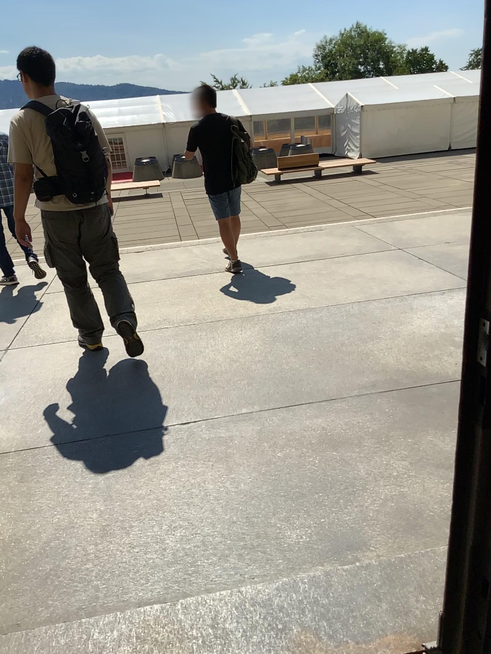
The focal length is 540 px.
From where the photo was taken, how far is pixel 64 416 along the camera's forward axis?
2.86 meters

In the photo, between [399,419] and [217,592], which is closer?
[217,592]

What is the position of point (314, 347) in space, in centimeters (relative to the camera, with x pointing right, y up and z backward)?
(44, -17, -341)

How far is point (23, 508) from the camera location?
7.06ft

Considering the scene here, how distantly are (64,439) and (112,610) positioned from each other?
3.67 ft

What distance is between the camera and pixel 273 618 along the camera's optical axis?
1578 mm

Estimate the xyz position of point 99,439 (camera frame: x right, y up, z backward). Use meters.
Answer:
(-0.69, -0.57, -2.58)

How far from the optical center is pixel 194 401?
114 inches

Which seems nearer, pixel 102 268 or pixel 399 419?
pixel 399 419

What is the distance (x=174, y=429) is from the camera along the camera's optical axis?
103 inches

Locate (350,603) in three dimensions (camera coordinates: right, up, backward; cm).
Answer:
(31, -84, -160)

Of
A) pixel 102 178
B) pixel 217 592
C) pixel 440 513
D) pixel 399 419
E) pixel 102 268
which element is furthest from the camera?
pixel 102 268

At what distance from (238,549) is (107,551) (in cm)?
46

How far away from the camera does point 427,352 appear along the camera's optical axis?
314 cm

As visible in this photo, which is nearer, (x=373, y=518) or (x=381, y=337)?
(x=373, y=518)

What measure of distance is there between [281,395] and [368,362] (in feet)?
1.96

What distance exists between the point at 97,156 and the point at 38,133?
0.36 metres

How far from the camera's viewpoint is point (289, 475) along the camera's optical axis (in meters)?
2.21

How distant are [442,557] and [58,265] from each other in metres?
2.65

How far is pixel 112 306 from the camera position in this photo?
339 cm

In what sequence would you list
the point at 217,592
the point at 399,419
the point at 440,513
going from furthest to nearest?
the point at 399,419
the point at 440,513
the point at 217,592

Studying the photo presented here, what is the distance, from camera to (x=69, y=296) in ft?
11.4

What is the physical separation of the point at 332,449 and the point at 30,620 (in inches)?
51.1
